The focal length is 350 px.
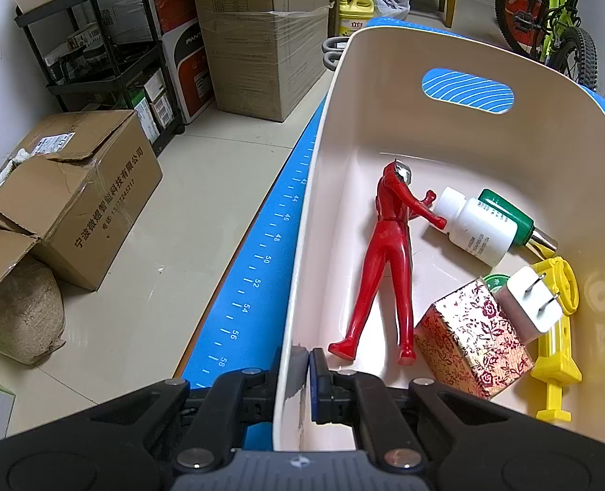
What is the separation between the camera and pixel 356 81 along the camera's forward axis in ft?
0.755

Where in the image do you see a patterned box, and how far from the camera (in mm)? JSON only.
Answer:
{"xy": [472, 346], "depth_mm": 157}

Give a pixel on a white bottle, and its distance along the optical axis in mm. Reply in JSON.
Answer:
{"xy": [472, 225], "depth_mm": 222}

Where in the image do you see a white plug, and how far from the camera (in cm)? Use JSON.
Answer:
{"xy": [529, 305], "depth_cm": 15.6}

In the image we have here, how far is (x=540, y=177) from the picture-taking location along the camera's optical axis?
10.43 inches

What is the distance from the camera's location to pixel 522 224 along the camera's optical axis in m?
0.233

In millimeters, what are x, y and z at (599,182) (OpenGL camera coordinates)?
(218, 52, -188)

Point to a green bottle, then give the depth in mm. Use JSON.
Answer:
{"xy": [508, 215], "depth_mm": 237}

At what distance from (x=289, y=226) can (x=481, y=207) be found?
0.141m

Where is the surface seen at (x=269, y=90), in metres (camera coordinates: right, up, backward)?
(-0.096, 0.457, -0.962)

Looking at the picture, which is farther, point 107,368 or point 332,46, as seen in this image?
point 107,368

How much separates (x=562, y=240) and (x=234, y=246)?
690 millimetres

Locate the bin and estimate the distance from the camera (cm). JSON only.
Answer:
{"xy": [394, 86], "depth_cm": 25.9}

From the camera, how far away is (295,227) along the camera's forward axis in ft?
0.852

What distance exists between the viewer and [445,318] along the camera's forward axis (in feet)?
0.544

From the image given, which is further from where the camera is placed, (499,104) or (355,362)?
(499,104)

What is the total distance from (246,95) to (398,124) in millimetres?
844

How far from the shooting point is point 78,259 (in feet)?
2.183

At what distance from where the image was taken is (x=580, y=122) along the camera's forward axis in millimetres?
204

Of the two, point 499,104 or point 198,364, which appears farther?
point 499,104

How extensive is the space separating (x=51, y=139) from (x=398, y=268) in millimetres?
921

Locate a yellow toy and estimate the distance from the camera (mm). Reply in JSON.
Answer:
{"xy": [556, 335], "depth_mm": 175}

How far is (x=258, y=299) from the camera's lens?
0.230 meters
